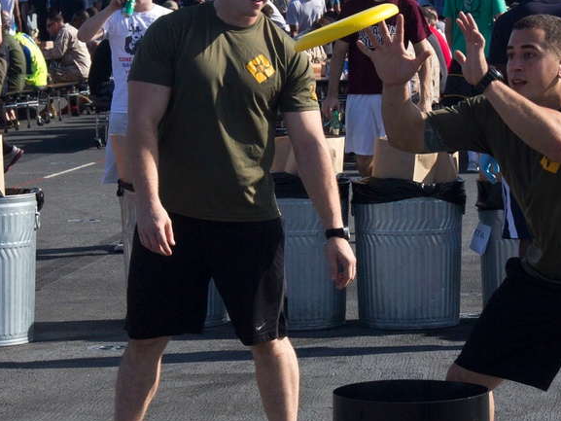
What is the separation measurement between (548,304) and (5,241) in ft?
12.0

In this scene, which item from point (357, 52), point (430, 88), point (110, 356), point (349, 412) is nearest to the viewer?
point (349, 412)

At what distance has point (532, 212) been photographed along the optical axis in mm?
4011

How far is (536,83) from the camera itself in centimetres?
399

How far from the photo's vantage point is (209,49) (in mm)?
4400

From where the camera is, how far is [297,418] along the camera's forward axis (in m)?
5.21

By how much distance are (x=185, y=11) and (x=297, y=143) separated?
0.61m

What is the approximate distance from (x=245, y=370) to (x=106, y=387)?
707 millimetres

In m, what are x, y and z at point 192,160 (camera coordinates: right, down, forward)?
(-0.31, -0.17, 4.45)

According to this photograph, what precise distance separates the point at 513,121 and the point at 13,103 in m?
17.8

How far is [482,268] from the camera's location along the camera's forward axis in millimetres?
7290

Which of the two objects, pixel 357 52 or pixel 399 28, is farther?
pixel 357 52

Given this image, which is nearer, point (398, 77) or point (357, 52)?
point (398, 77)

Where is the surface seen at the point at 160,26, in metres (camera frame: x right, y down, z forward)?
(-0.41, -0.63, 4.41)

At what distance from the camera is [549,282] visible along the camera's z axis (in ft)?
13.2

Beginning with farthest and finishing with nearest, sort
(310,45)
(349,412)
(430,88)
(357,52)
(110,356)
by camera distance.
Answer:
(430,88)
(357,52)
(110,356)
(310,45)
(349,412)

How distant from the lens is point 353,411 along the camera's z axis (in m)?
3.66

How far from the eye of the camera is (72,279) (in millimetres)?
9112

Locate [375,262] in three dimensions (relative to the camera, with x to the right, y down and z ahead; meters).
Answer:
(0.54, 0.29, 7.18)

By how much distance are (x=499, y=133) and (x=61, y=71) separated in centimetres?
1861

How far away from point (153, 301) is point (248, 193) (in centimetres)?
51

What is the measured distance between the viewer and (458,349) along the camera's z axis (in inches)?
266
